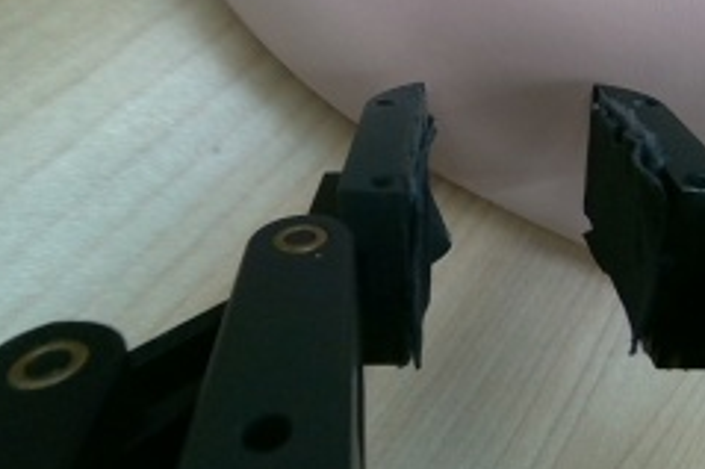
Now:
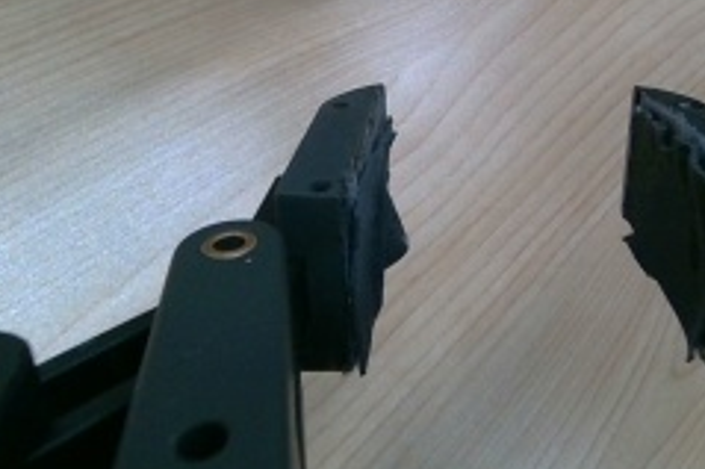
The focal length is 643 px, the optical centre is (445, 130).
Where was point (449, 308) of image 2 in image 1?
hidden
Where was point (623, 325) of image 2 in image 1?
[581, 282]
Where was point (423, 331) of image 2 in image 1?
hidden
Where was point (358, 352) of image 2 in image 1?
on the gripper
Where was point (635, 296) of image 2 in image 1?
hidden
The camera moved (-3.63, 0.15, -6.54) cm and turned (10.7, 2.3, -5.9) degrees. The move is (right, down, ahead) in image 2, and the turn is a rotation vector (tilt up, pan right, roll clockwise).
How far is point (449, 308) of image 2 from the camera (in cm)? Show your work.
Same point in image 1: hidden, so can't triangulate
Depth by eye: about 18.1 cm
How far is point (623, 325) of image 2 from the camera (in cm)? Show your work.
Same point in image 1: (581, 282)
Lens distortion: small
Corrected for the turn = (581, 282) rotated by (-10.7, -2.3, 5.9) degrees = (539, 427)
Disparity in y = 427 - 325 = 102 px
Pixels from centre = 427 - 130 = 297 px
Depth = (focal length * move down - pixels from centre * move ahead) / disparity = (643 * 0.15 - 297 * (-6.54)) / 102 = (96.45 - (-1942.38)) / 102 = 2038.83 / 102 = 20.0 cm
